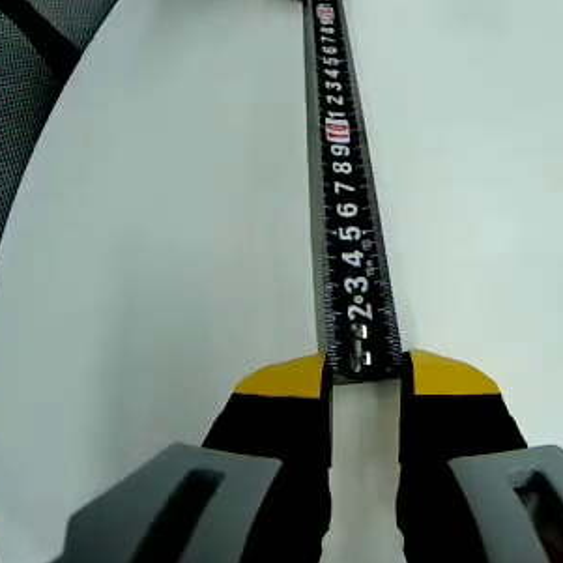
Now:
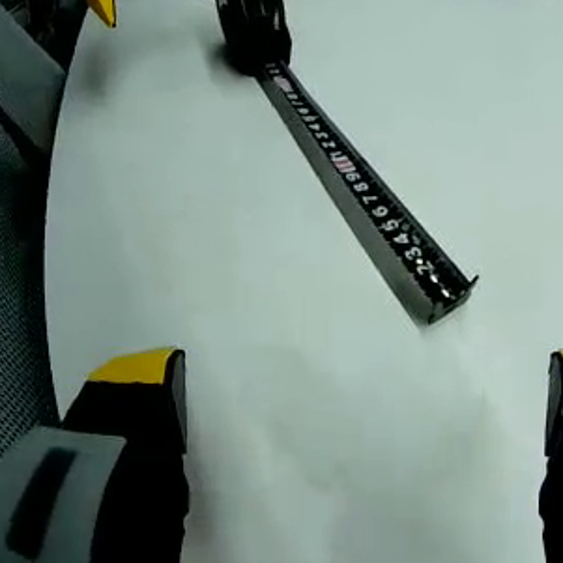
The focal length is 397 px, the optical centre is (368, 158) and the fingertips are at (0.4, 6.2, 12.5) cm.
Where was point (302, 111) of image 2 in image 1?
[327, 50]
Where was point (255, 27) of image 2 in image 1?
out of view
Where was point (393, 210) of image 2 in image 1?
[365, 215]
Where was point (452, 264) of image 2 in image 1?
[394, 323]
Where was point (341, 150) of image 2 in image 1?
[346, 112]
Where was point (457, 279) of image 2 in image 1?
[389, 346]
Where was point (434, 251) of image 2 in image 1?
[383, 294]
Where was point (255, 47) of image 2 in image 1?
out of view
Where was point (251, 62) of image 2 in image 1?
out of view
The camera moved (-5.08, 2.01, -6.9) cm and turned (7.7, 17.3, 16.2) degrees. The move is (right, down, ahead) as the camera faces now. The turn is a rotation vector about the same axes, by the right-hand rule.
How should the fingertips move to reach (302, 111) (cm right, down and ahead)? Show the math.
Same point in image 1: (327, 50)
Lens distortion: small
Corrected for the turn = (327, 50) rotated by (-7.7, -17.3, -16.2) degrees = (178, 132)
Disparity in x = 178 - 302 = -124 px
Pixels from centre = 178 - 368 = -190 px
Depth = (focal length · move right - pixels from centre · move ahead) / disparity = (397 · (-5.08) - (-190) · (-6.9)) / (-124) = (-2016.76 - 1311) / (-124) = -3327.76 / (-124) = 26.8 cm
Right of the camera ≈ -4.6 cm
Down from the camera ≈ -3.3 cm
Offset = (right, down, depth) - fingertips = (-4.6, -3.3, 26.8) - (0.4, 6.2, 12.5) = (-5.0, -9.5, 14.3) cm
Between the fingers? no
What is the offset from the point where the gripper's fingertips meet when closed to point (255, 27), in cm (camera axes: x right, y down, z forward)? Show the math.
Same point in image 1: out of view, so can't triangulate
Depth ≈ 29.2 cm
Right of the camera ≈ -8.9 cm
Down from the camera ≈ -10.4 cm
Offset = (right, down, depth) - fingertips = (-8.9, -10.4, 29.2) - (0.4, 6.2, 12.5) = (-9.3, -16.6, 16.7) cm
Between the fingers? no
